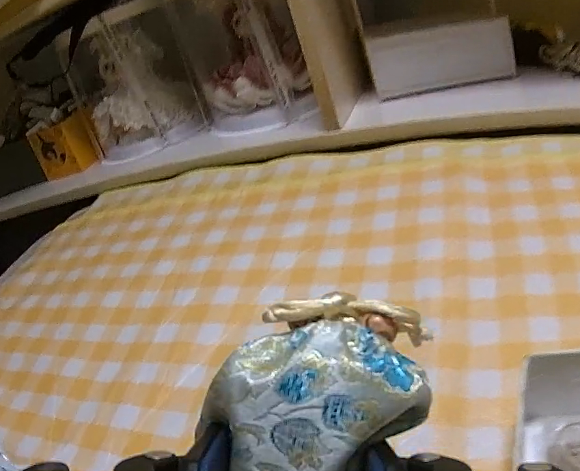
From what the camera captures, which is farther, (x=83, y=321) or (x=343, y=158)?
(x=343, y=158)

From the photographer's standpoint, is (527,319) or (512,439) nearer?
(512,439)

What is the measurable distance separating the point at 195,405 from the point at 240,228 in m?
0.198

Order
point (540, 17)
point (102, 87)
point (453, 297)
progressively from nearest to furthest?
point (453, 297), point (540, 17), point (102, 87)

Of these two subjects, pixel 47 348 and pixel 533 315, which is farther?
pixel 47 348

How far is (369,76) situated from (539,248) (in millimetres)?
378

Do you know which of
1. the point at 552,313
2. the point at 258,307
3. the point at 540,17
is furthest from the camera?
the point at 540,17

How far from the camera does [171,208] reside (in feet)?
1.822

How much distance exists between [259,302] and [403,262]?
114 mm

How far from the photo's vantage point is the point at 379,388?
10.6 centimetres

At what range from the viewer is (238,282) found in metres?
0.413

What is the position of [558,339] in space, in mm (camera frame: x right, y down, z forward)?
(167, 60, 278)

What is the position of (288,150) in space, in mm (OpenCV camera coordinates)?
(-2, -96, 569)

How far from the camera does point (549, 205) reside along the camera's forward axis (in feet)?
1.227

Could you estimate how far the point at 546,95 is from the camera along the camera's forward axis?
488 mm

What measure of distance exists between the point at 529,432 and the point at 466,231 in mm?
181

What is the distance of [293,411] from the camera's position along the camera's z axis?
109mm

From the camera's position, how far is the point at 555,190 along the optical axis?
0.386 m

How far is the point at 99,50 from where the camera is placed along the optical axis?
639mm

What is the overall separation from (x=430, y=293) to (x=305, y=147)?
27.0cm

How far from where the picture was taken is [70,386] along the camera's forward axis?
0.368m

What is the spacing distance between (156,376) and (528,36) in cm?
58.9

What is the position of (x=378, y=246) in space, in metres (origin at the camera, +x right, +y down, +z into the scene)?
(0.070, 0.008, 0.398)
